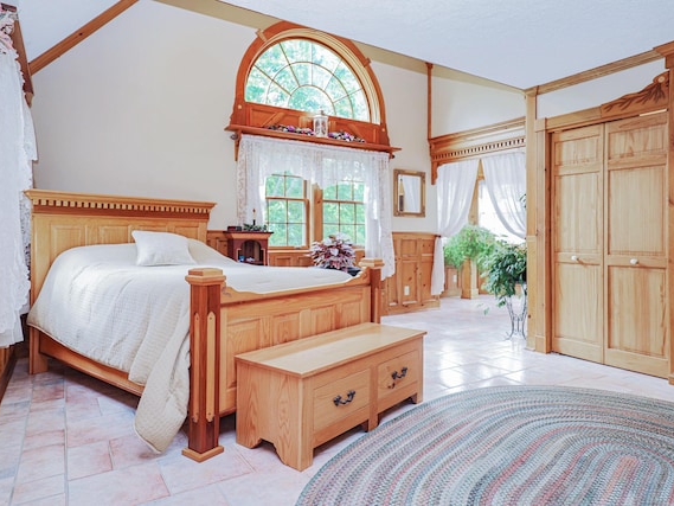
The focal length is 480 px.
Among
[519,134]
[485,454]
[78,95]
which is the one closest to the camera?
[485,454]

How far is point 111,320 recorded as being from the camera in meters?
2.61

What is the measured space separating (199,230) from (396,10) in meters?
2.75

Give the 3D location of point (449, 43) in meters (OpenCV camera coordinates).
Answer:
(0.75, -1.40, 3.18)

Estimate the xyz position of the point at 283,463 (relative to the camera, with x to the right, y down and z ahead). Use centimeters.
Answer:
(-24, 93, 210)

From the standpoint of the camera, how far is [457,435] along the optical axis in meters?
2.41

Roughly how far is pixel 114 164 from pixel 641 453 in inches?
175

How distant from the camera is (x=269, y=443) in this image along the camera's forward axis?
2.31 m

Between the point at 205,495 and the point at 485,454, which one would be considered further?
the point at 485,454

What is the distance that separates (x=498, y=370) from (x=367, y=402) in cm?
162

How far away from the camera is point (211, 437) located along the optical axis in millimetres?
2202

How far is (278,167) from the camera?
532cm

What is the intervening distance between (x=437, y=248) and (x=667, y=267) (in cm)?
355

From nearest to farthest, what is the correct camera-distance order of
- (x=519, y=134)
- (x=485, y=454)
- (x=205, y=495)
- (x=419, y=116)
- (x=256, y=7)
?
(x=205, y=495) → (x=485, y=454) → (x=256, y=7) → (x=519, y=134) → (x=419, y=116)

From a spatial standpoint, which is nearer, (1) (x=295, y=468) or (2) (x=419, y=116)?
(1) (x=295, y=468)

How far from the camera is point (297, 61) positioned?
5617mm

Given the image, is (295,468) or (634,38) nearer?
(295,468)

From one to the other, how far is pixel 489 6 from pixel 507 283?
2.86m

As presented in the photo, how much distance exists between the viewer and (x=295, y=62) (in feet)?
18.4

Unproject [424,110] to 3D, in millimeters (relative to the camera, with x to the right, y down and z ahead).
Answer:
(1226, -1990, 6678)

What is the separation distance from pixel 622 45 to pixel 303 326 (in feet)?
9.42

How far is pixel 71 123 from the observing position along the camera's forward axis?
4188 mm

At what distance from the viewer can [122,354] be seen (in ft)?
8.17
